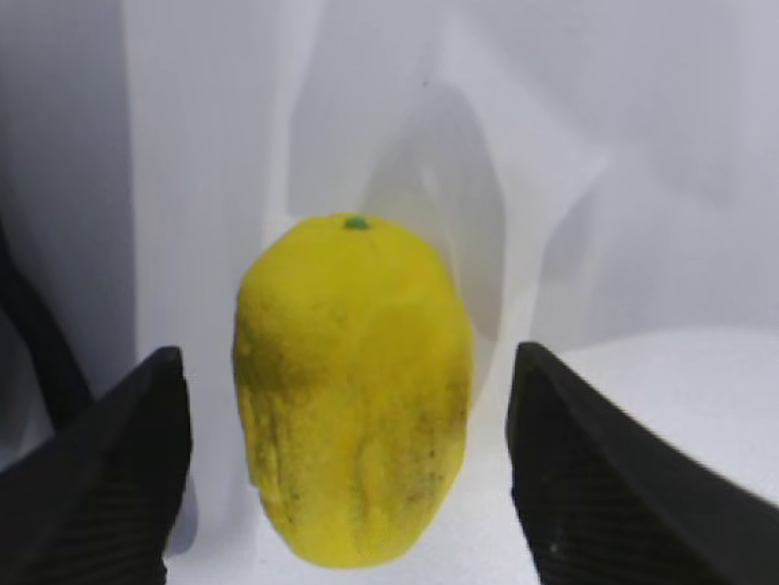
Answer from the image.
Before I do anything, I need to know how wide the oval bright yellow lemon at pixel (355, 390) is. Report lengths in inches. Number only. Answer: 2
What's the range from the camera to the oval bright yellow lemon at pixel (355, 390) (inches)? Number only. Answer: 5
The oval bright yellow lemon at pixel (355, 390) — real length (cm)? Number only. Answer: 7
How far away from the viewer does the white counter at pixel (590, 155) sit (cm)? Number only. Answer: 12
